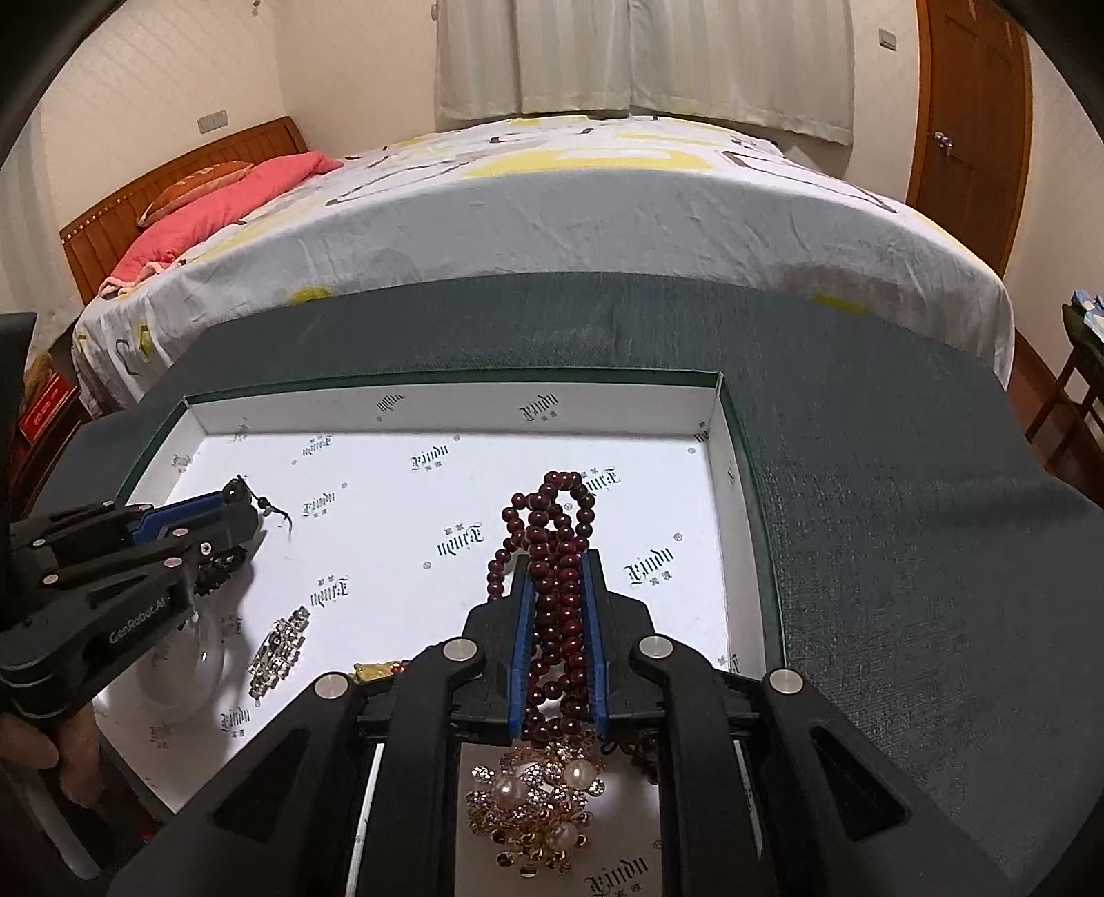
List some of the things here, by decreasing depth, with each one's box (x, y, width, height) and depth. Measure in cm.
bed: [74, 115, 940, 291]; 30.8 cm
pearl rhinestone brooch: [466, 732, 138, 146]; 8.4 cm

